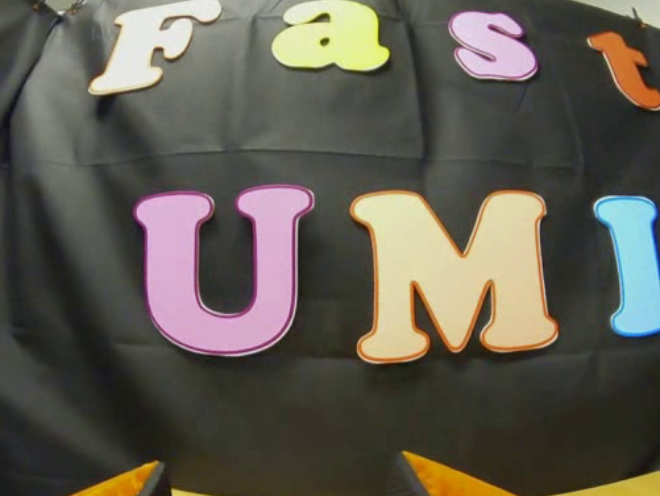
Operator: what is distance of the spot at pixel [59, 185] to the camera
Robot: 68.4 centimeters
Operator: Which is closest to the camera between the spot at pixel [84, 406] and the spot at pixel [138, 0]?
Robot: the spot at pixel [84, 406]
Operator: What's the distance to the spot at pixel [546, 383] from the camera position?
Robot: 59.2 centimeters
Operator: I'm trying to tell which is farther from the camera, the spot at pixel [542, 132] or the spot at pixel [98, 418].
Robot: the spot at pixel [542, 132]
